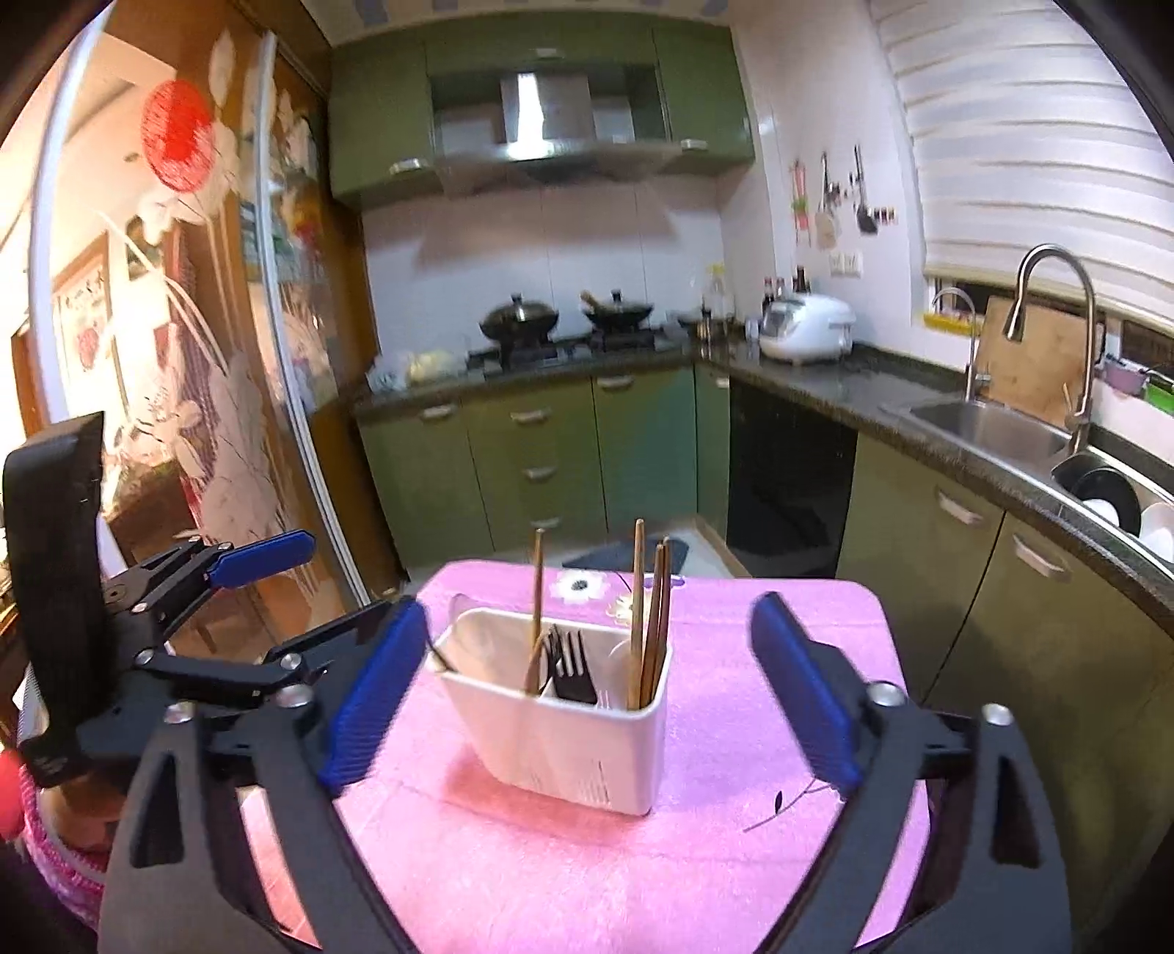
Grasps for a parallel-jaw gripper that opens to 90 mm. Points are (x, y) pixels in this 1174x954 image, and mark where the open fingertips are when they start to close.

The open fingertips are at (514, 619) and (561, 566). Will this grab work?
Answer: Yes

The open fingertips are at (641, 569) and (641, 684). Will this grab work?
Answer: No

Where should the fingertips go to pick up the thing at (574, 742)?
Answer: [[515, 579], [569, 605]]

